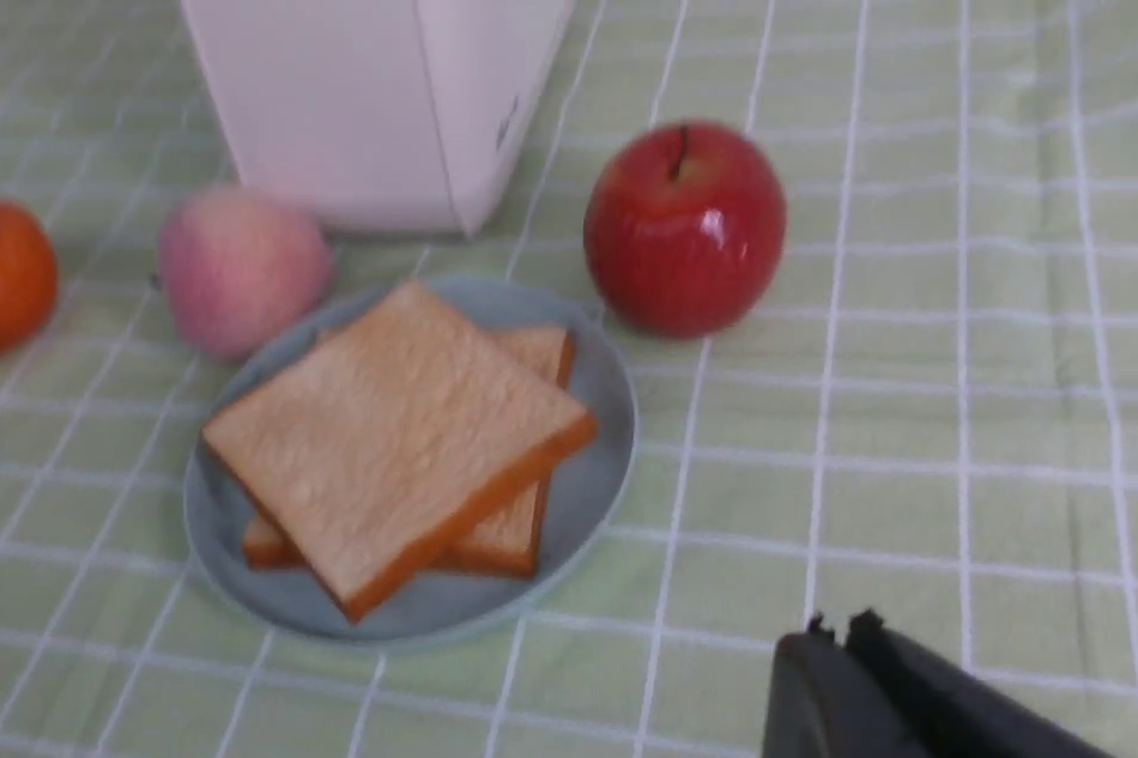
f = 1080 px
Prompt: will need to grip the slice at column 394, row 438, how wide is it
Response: 11 centimetres

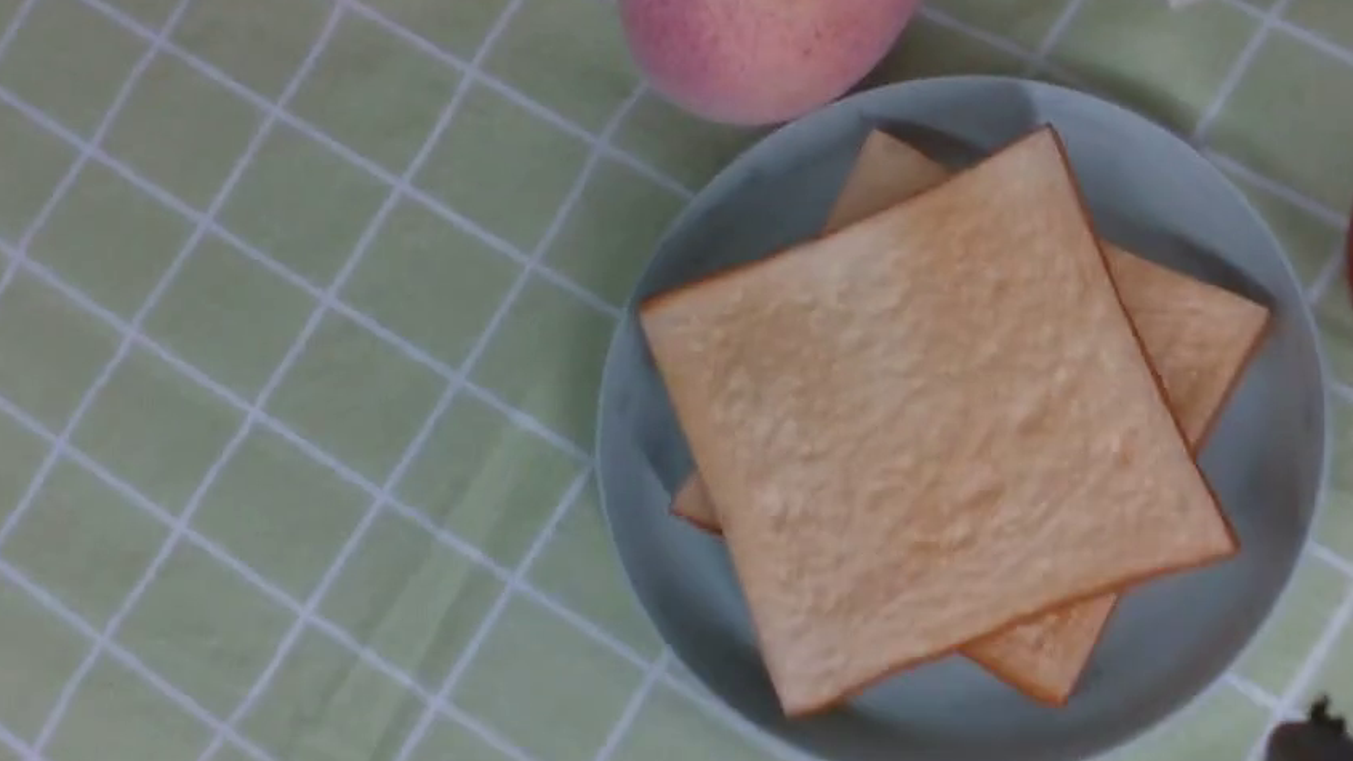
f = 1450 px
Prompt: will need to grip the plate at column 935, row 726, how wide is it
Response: 18 centimetres

